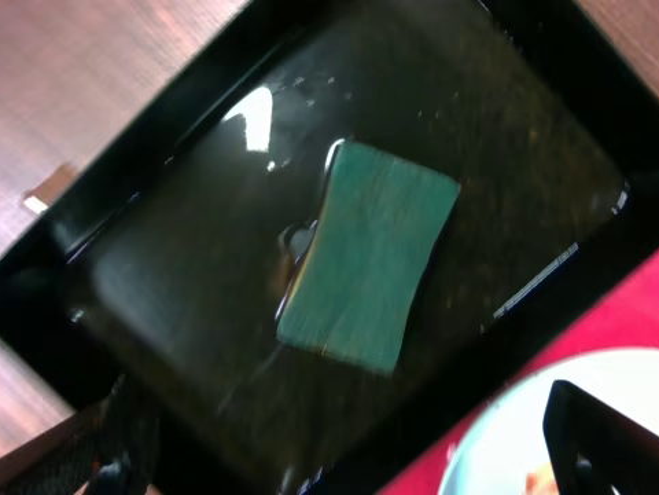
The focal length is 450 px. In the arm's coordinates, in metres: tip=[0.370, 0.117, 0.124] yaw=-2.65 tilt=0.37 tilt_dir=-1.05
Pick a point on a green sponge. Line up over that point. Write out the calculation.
Green sponge: pixel (387, 204)
Where the gripper would land: (350, 303)
Offset right in the image ~ 0.015 m
Offset up in the image ~ 0.045 m
Image right, in the arm's axes = (cos(yaw), sin(yaw)) = (cos(-2.65), sin(-2.65)) = (-0.882, -0.472)
Image up, in the arm's axes = (-sin(yaw), cos(yaw)) = (0.472, -0.882)
Move = offset right * image right + offset up * image up = 0.015 * (-0.882, -0.472) + 0.045 * (0.472, -0.882) = (0.008, -0.047) m
New position = tip + move = (0.370, 0.117) + (0.008, -0.047) = (0.378, 0.070) m
Length of the move = sqrt(0.008**2 + (-0.047)**2) = 0.048 m
Lined up to begin with (within 0.02 m)? 0.048 >= 0.02, so no
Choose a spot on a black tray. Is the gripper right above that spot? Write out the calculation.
Black tray: pixel (562, 153)
Where the gripper would land: (350, 303)
Offset right in the image ~ 0.104 m
Offset up in the image ~ 0.073 m
Image right, in the arm's axes = (cos(yaw), sin(yaw)) = (cos(-2.65), sin(-2.65)) = (-0.882, -0.472)
Image up, in the arm's axes = (-sin(yaw), cos(yaw)) = (0.472, -0.882)
Move = offset right * image right + offset up * image up = 0.104 * (-0.882, -0.472) + 0.073 * (0.472, -0.882) = (-0.057, -0.113) m
New position = tip + move = (0.370, 0.117) + (-0.057, -0.113) = (0.313, 0.004) m
Length of the move = sqrt((-0.057)**2 + (-0.113)**2) = 0.127 m
Lined up (within 0.02 m)? 0.127 >= 0.02, so no
